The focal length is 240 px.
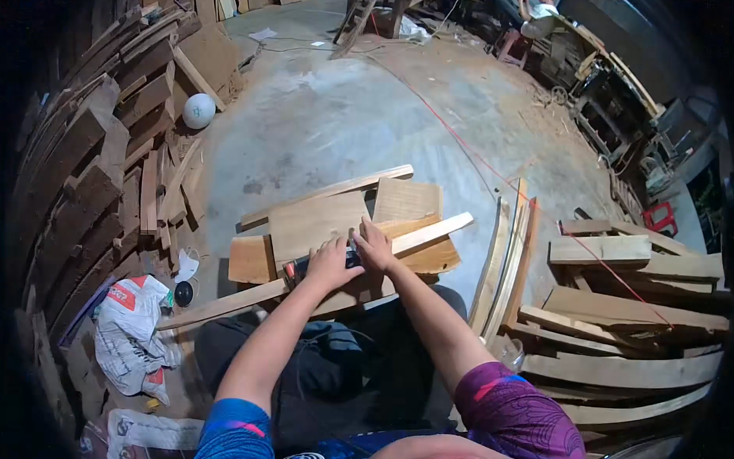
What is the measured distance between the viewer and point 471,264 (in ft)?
2.66

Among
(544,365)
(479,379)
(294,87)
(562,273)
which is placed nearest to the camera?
(479,379)

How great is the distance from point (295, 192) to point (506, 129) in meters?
1.23

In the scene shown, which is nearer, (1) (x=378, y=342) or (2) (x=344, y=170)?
(1) (x=378, y=342)

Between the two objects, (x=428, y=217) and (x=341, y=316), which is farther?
(x=428, y=217)

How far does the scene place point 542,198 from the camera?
99.0 cm

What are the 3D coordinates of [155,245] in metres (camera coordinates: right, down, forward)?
(-0.800, 0.057, 0.643)

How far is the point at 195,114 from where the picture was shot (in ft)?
2.70

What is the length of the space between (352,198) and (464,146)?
66.6cm

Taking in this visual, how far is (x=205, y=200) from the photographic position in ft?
2.54

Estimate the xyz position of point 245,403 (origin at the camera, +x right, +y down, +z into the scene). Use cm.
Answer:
(-16.6, 23.2, 22.9)

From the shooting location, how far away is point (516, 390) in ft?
0.65

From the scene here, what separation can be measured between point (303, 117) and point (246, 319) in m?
0.91

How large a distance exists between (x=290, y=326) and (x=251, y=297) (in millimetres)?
246

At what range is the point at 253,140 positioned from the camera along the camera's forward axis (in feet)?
3.10

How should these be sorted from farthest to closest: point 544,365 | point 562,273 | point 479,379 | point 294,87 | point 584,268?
point 294,87
point 562,273
point 584,268
point 544,365
point 479,379

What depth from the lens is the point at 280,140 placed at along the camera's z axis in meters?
0.96

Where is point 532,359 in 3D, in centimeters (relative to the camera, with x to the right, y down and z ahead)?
(61.0, 48.1, 63.3)

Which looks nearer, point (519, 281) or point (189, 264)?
point (189, 264)

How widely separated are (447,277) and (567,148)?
1.55 metres

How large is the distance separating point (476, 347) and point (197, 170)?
1118mm

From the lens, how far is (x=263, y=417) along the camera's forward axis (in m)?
0.23

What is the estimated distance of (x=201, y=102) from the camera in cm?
81.9
